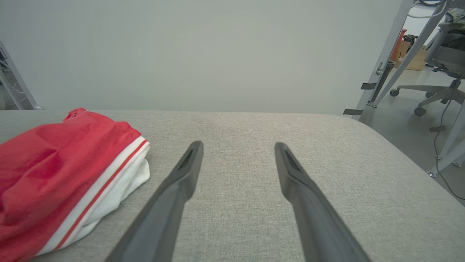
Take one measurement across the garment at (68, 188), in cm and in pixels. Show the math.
Physical size ≈ 10.9 cm
Edges: (40, 125), (88, 233)
Size in pixels = √((88 − 40)² + (233 − 125)²) = 118 px
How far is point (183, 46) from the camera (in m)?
0.473
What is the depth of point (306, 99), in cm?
54.0
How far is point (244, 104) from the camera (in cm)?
55.9
